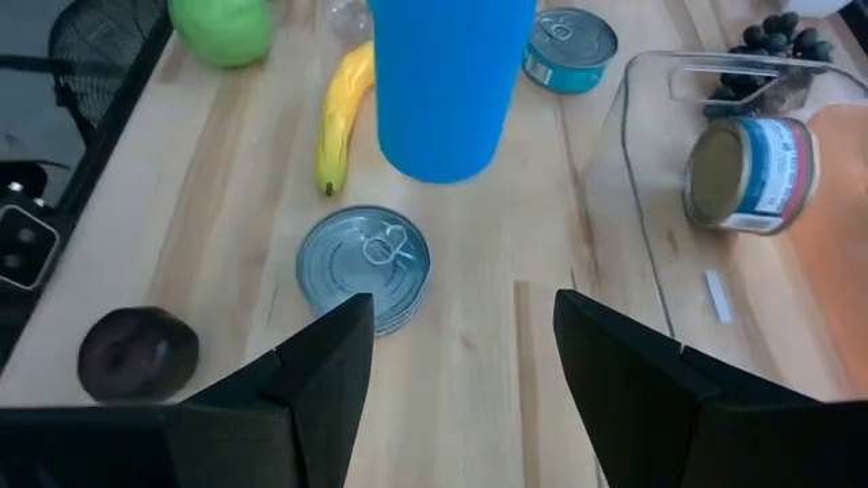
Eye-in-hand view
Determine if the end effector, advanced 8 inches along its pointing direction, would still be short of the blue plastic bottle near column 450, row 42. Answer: No.
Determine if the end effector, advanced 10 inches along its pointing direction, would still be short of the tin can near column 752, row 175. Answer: No.
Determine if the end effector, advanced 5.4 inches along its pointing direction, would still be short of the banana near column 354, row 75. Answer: Yes.
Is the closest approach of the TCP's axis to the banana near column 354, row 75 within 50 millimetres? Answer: No.
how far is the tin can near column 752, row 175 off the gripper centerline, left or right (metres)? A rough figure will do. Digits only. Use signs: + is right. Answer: 0.20
